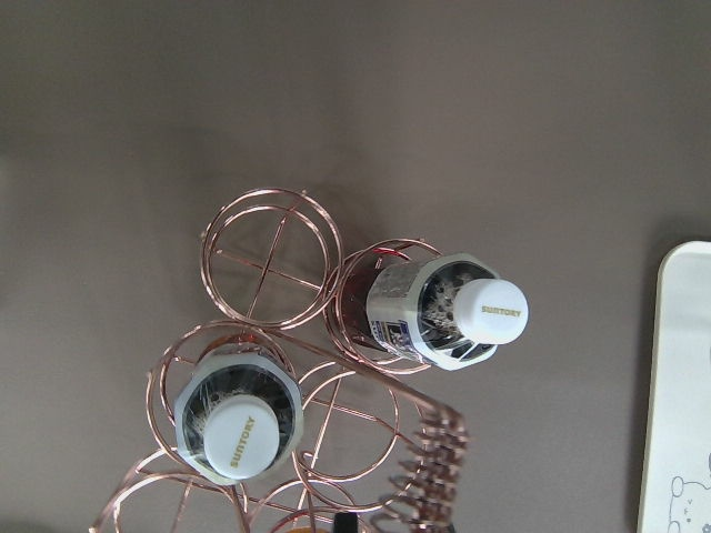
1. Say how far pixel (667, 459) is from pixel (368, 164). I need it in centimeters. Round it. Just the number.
38
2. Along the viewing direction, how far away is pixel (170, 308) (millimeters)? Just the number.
429
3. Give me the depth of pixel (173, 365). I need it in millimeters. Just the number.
431
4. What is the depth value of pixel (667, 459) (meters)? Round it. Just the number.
0.48
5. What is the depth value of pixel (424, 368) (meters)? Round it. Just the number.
0.44
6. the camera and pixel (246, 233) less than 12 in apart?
no
